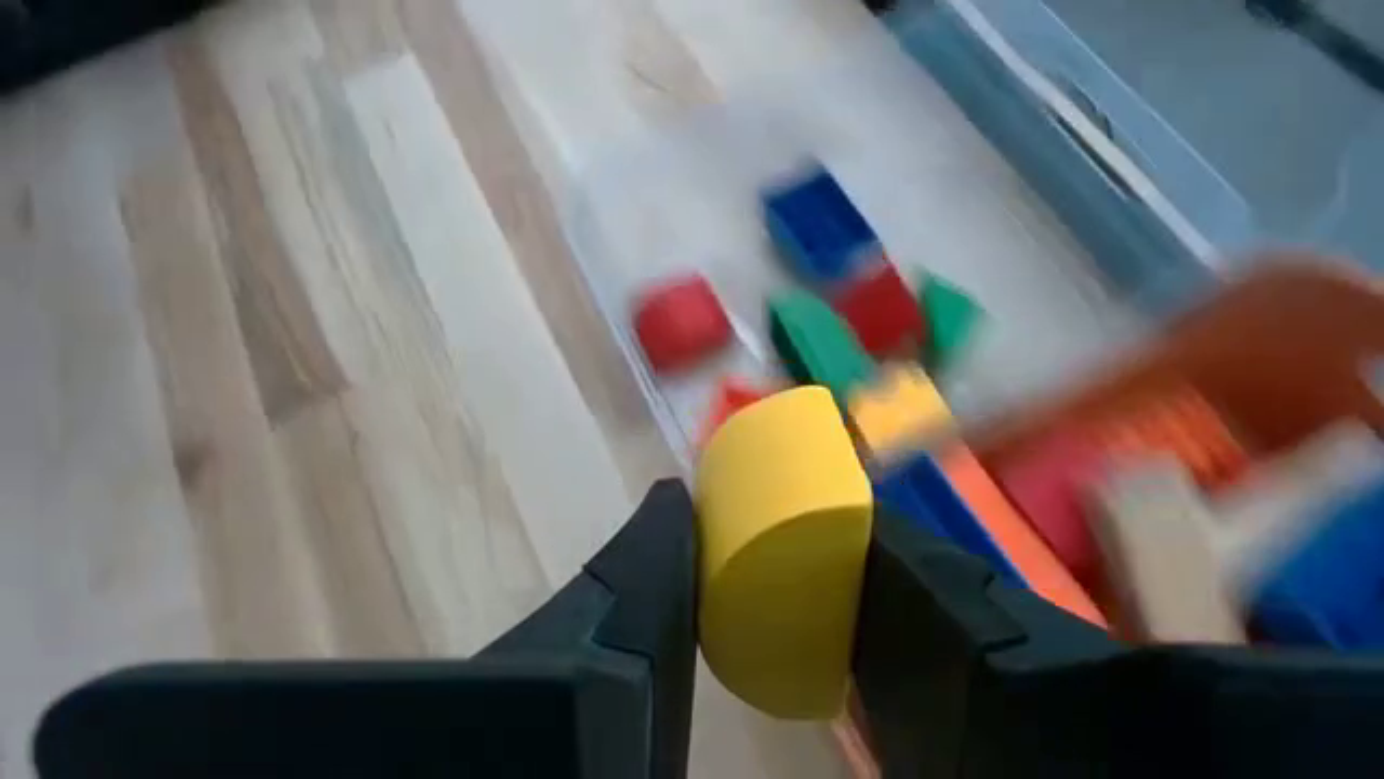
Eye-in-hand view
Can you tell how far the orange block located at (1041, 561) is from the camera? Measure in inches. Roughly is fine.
Approx. 8 in.

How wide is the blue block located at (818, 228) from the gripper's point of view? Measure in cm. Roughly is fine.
Approx. 4 cm.

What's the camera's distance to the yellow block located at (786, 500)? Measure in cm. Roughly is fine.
Approx. 8 cm.

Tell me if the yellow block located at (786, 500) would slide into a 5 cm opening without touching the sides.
Yes.

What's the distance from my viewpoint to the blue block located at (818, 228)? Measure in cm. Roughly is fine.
Approx. 29 cm.

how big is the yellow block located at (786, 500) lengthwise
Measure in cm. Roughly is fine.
Approx. 4 cm.

